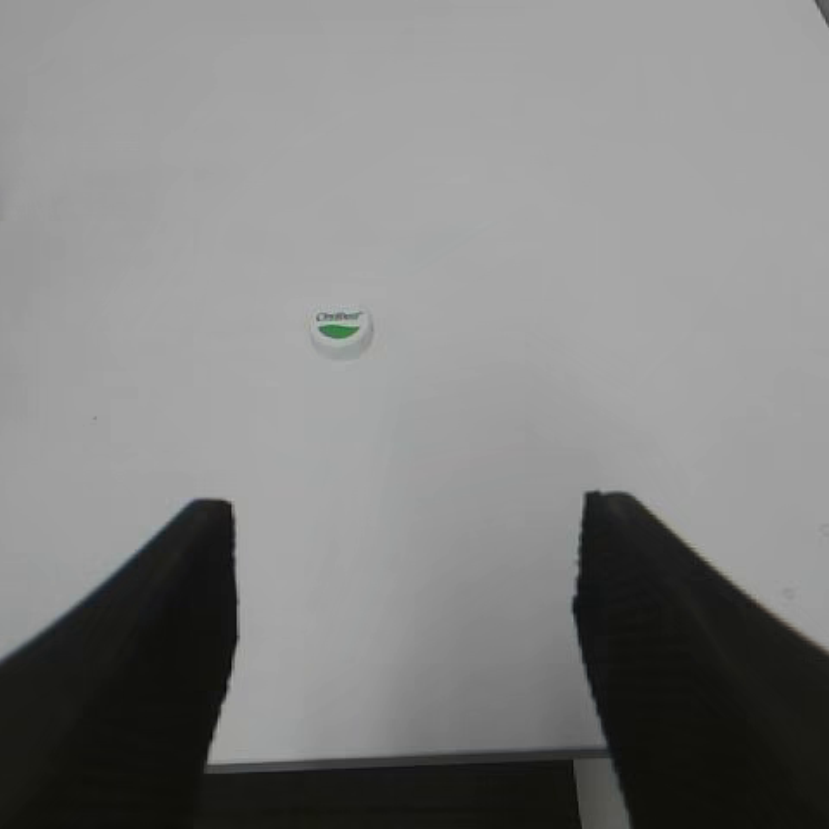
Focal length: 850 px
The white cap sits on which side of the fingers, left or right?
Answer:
The answer is left.
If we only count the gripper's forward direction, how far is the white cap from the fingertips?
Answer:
That'd be 32 cm.
